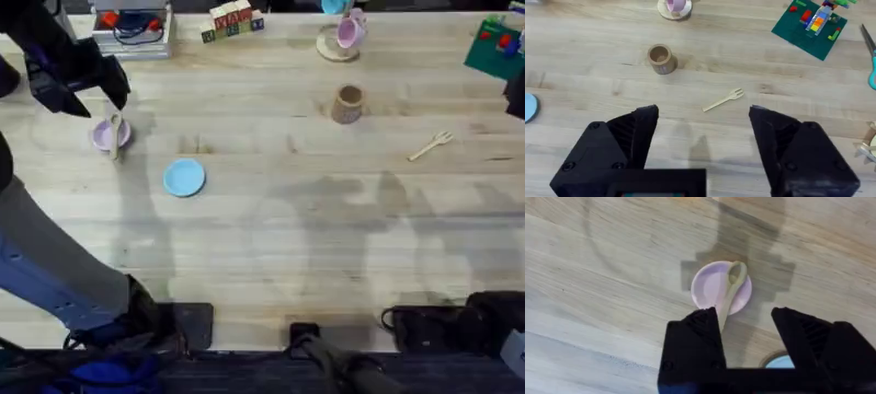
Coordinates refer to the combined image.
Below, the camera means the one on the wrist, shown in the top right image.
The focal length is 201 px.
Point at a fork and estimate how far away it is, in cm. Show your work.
Pixel: (723, 100)
Edge pixels: (702, 110), (742, 90)
Apparent size = √((742 - 702)² + (110 - 90)²) = 45 px
Physical size ≈ 11.3 cm
Depth = focal length · physical size / apparent size = 201 · 11.3 / 45 = 50.5 cm
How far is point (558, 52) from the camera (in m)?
0.546
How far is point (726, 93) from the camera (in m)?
0.507
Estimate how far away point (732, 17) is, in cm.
57.9
